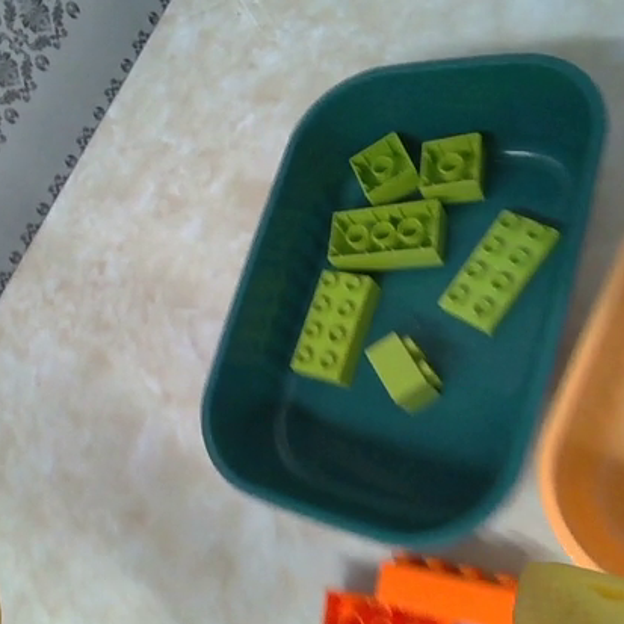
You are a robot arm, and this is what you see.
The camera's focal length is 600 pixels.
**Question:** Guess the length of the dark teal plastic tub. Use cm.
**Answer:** 24.2 centimetres

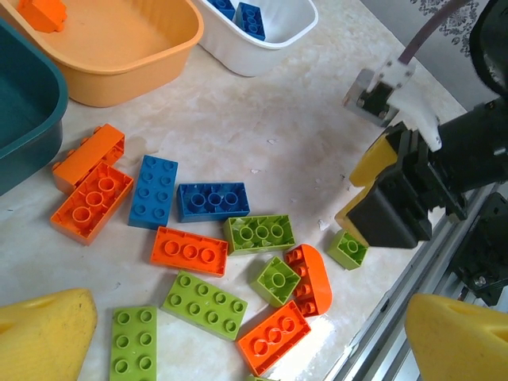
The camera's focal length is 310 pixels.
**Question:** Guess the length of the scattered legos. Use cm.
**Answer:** 6.6 centimetres

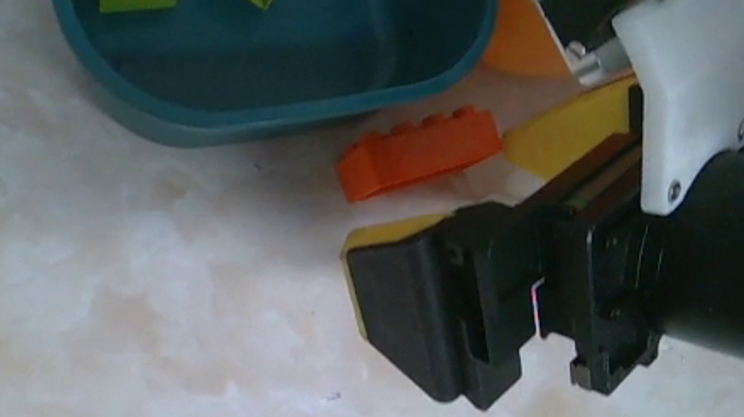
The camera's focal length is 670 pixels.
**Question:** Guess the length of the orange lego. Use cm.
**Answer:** 7.1 centimetres

